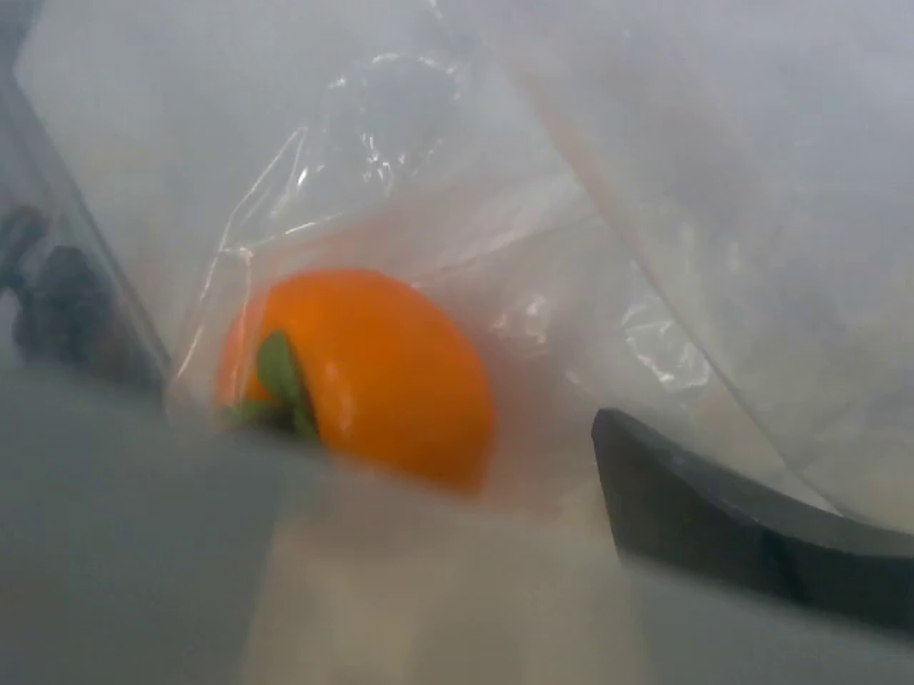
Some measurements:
Measured from the fingertips, the green leaf at <277, 367> is 4.6 centimeters away.
The Euclidean distance from the gripper fingertips to the toy fruit is 3.5 centimeters.
